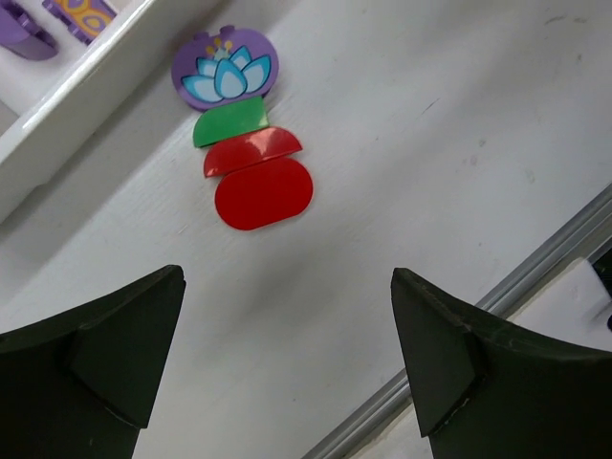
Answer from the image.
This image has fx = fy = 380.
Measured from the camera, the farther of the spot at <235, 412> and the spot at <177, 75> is the spot at <235, 412>.
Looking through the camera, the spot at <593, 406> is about 2.0 in away.
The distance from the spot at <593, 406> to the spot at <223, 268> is 9.5 in.
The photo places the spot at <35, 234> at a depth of 9.7 in.
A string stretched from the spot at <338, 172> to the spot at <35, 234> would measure 8.3 in.
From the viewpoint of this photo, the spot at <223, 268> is 10.8 in away.
